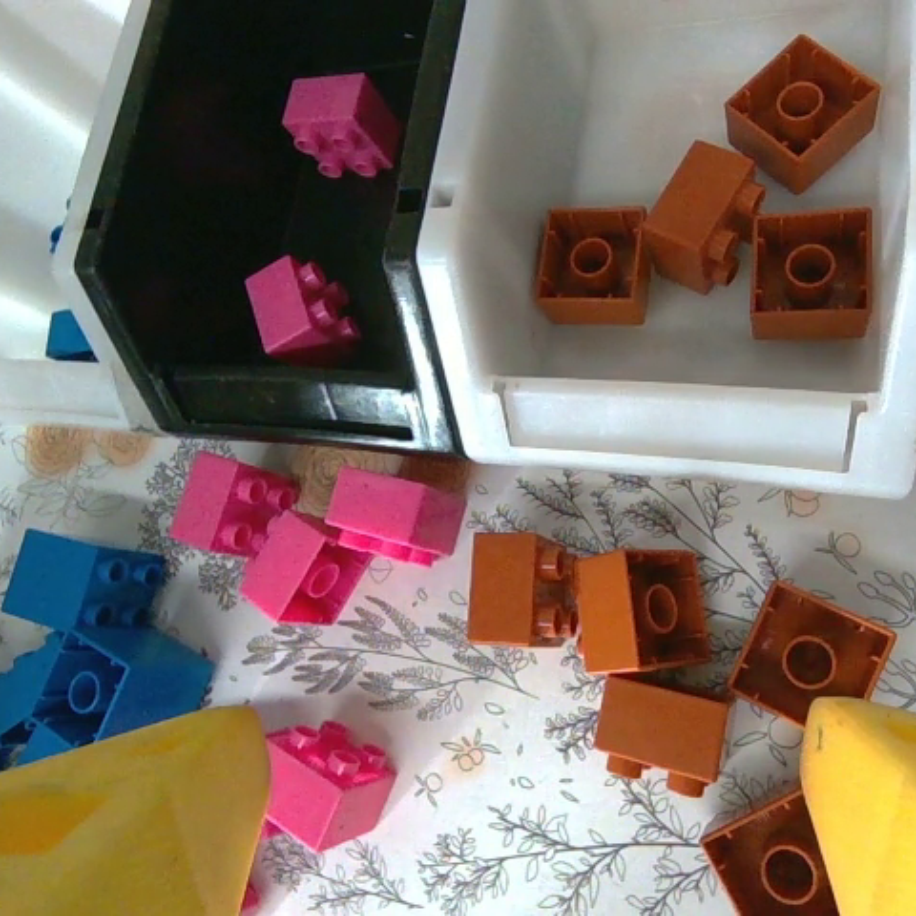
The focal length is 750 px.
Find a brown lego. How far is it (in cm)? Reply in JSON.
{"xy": [808, 109], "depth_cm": 22.7}
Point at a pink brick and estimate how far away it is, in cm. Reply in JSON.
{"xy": [340, 123], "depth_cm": 26.9}
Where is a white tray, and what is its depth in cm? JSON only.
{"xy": [582, 100], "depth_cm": 26.9}
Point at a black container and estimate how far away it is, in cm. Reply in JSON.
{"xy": [208, 195], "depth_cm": 26.4}
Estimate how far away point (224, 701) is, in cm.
26.7
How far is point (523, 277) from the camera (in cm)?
22.7
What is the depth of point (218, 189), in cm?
26.8
